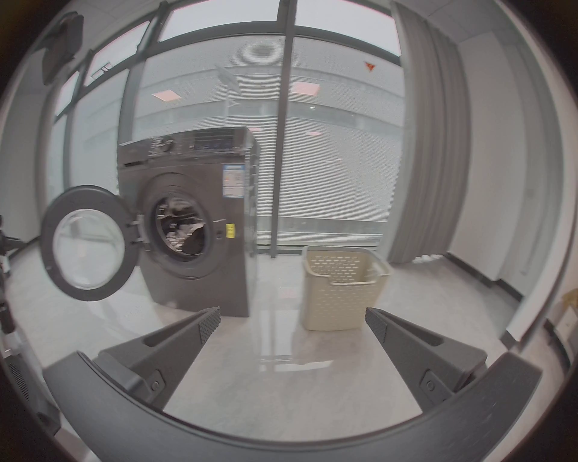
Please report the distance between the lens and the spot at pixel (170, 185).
18.9 inches.
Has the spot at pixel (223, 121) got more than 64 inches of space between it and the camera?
No.
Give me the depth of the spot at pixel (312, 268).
The spot at pixel (312, 268) sits about 31.5 inches away.
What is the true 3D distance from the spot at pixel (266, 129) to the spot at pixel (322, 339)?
~55.6 inches
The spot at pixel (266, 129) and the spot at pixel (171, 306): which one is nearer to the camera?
That would be the spot at pixel (171, 306).
